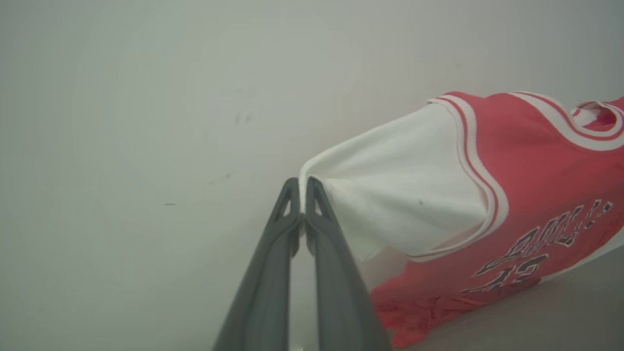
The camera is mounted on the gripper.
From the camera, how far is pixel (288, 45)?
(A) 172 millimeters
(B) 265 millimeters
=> B
